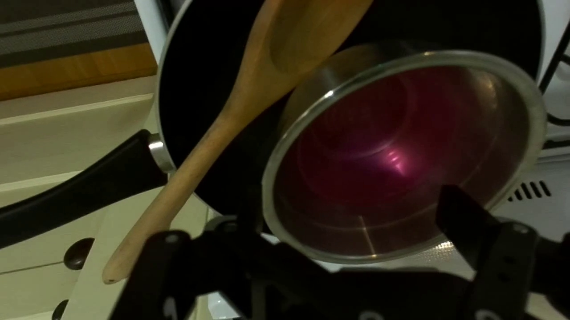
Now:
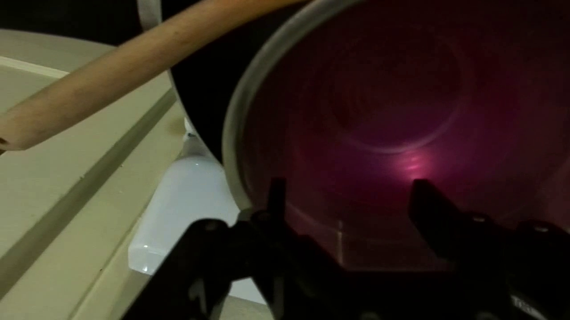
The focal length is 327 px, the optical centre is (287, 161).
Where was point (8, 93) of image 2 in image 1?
hidden
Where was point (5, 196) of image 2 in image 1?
[101, 302]
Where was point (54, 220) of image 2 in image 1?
hidden
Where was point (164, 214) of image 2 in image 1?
hidden
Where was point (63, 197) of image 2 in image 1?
hidden
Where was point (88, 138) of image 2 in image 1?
hidden
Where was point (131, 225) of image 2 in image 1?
hidden
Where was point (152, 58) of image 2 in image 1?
[181, 195]
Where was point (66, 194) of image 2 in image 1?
hidden
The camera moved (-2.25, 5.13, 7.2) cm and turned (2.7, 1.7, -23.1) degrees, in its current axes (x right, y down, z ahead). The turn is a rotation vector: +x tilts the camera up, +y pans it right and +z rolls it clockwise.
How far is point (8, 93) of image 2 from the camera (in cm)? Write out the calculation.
In image 1: hidden, so can't triangulate
Depth by eye: about 62.1 cm
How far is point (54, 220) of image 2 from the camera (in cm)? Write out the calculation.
In image 1: hidden, so can't triangulate
Depth by eye: about 30.2 cm
